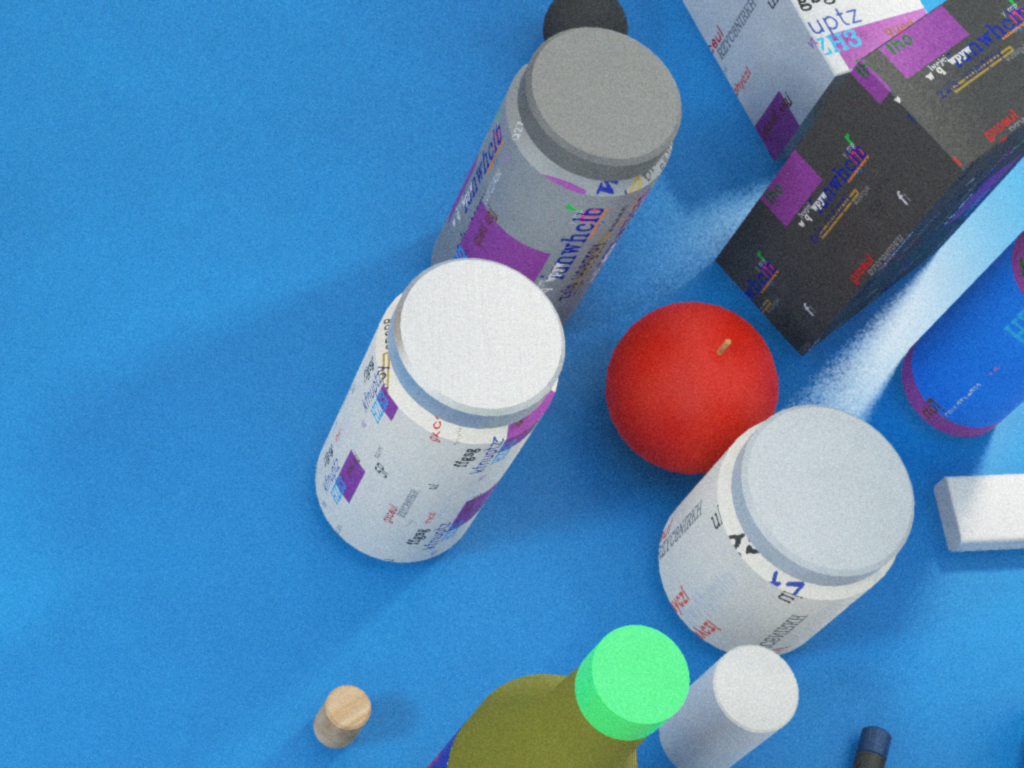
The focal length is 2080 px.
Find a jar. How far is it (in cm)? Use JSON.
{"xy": [786, 529], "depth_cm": 79.7}
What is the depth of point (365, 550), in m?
0.84
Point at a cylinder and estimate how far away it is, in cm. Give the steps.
Pixel: (342, 716)
Opposite edges: (323, 704), (360, 729)
Size in pixels = sqrt((360 - 323)**2 + (729 - 704)**2) = 45 px
Physical size ~ 1.7 cm
Distance from the camera = focal length * physical size / size in pixels = 2080 * 1.7 / 45 = 78.6 cm
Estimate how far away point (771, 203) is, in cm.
90.8
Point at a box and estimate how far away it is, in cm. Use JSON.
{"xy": [886, 169], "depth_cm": 84.2}
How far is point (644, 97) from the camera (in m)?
0.80
